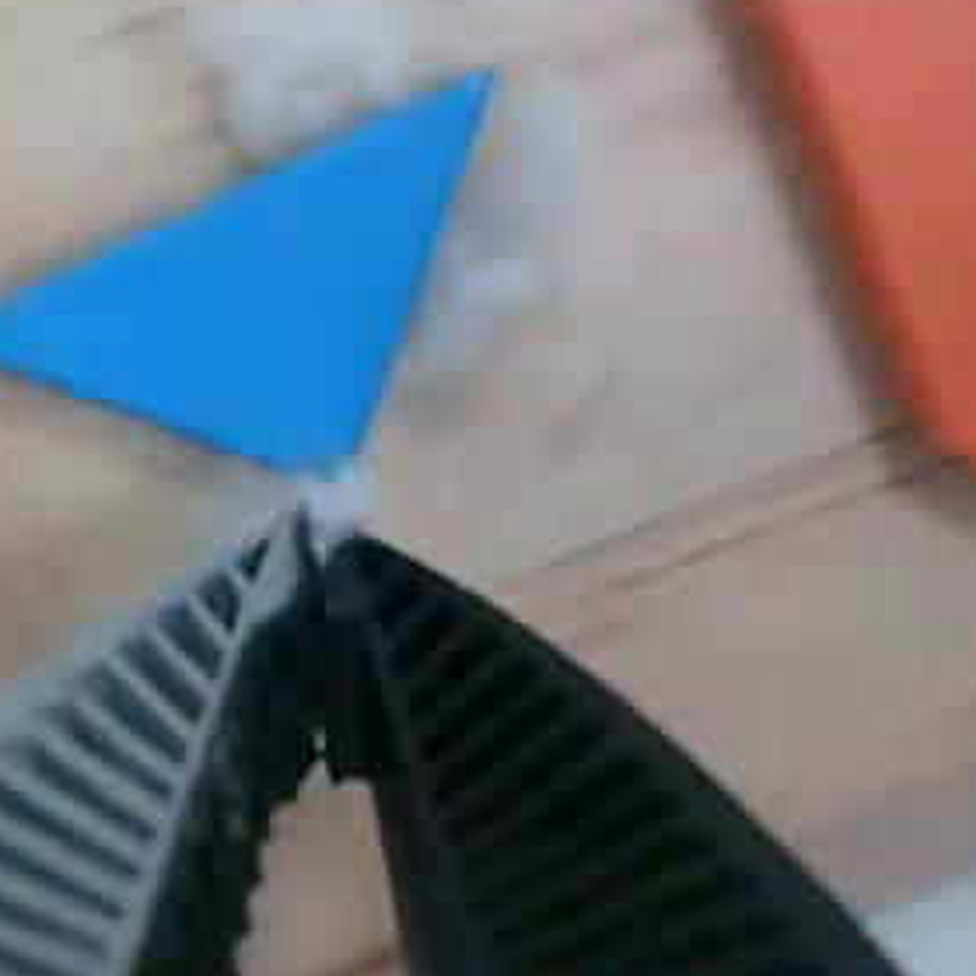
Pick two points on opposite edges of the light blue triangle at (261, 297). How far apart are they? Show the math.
Physical size ≈ 2.4 cm
Opposite edges: (212, 196), (342, 464)
Size in pixels = √((342 - 212)² + (464 - 196)²) = 298 px
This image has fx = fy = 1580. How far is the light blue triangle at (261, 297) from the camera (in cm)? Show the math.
Depth = focal length · physical size / size in pixels = 1580 · 2.4 / 298 = 12.7 cm
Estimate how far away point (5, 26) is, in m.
0.126
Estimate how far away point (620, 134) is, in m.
0.126
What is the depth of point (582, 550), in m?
0.131
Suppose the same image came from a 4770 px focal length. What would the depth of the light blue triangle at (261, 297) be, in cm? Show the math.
Depth = focal length · physical size / size in pixels = 4770 · 2.4 / 298 = 38.4 cm
